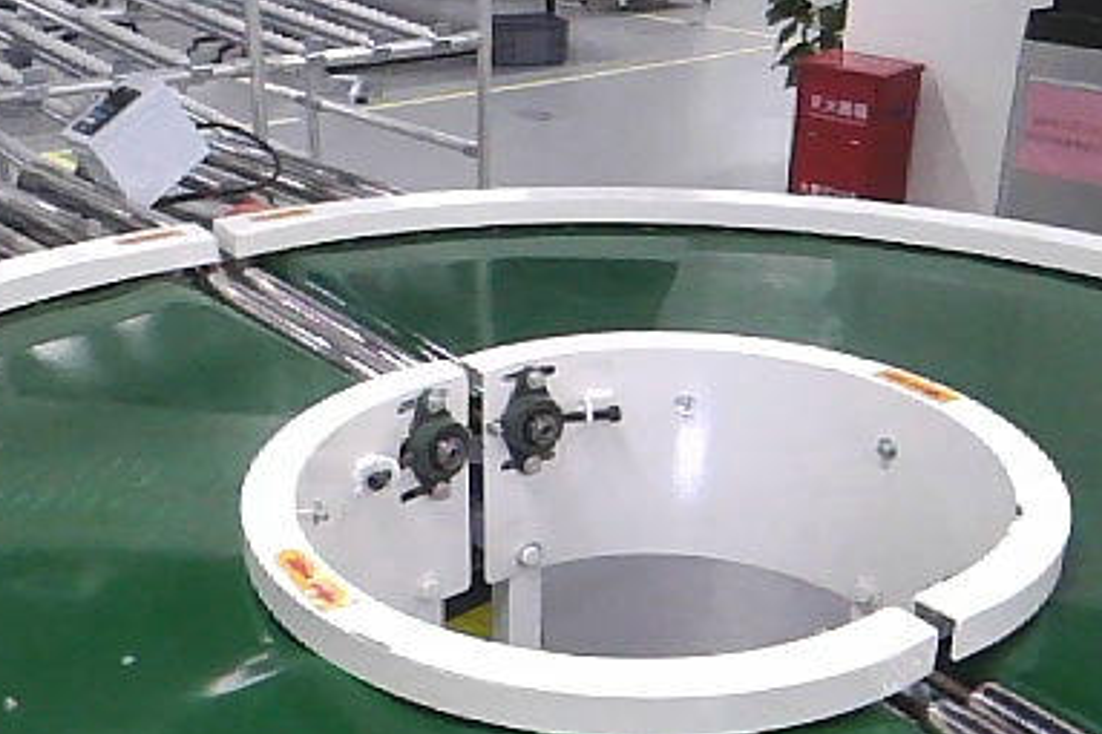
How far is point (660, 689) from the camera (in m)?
0.846
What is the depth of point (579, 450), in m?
1.392
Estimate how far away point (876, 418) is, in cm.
128.0
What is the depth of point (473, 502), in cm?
137.8
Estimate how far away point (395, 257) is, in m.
1.781
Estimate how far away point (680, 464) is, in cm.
140.1
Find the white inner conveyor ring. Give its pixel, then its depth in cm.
(585, 533), 142.7 cm
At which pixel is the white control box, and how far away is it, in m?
(142, 145), 2.061 m
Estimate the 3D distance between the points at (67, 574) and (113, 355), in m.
0.458
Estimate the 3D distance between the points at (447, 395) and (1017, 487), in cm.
49.6
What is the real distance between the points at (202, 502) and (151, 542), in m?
0.082
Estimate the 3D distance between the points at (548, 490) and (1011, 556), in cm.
52.0
